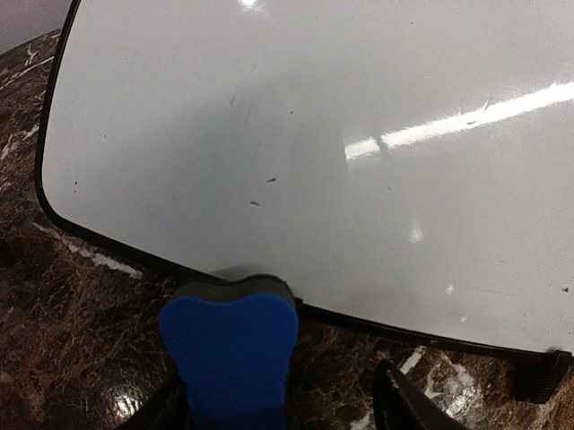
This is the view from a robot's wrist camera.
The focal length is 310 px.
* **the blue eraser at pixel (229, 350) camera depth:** 0.078 m
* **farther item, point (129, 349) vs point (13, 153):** point (13, 153)
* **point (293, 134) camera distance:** 0.103 m
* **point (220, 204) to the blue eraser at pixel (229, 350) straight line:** 0.053 m
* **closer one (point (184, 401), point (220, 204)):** point (184, 401)
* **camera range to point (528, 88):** 0.086 m
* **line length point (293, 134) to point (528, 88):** 0.098 m
